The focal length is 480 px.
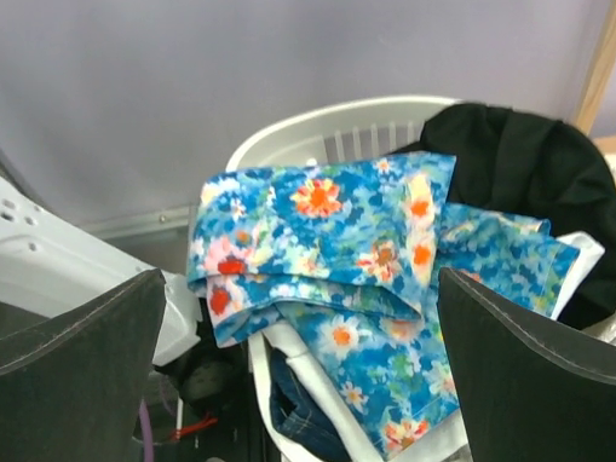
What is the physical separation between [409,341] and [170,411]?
0.312 metres

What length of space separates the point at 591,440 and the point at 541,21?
1.971 feet

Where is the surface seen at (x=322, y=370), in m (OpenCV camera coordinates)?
(0.010, 0.097, 0.334)

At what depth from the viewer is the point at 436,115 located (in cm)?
53.2

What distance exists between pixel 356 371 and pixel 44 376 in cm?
24.8

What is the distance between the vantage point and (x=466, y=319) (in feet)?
0.390

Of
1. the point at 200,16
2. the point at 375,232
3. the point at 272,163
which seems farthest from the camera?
the point at 272,163

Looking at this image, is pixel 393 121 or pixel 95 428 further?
pixel 393 121

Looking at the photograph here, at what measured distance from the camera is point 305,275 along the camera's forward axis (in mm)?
321

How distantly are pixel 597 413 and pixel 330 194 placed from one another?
0.307 m

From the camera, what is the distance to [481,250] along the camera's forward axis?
1.331ft

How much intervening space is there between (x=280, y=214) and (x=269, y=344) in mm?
104

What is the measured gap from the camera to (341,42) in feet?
1.770

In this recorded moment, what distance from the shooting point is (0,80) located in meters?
0.528

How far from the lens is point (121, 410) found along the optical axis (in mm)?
118

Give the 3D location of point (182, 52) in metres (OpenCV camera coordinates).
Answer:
(-0.141, -0.200, 0.529)

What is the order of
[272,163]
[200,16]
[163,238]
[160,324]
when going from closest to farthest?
[160,324] < [200,16] < [272,163] < [163,238]

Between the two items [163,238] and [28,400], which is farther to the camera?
[163,238]

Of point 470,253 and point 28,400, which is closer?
point 28,400

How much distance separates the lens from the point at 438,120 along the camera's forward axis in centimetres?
52.2

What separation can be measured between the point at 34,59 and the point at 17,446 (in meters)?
0.550

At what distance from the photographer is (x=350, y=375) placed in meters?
0.312

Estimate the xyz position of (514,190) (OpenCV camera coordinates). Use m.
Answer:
(0.196, -0.038, 0.443)
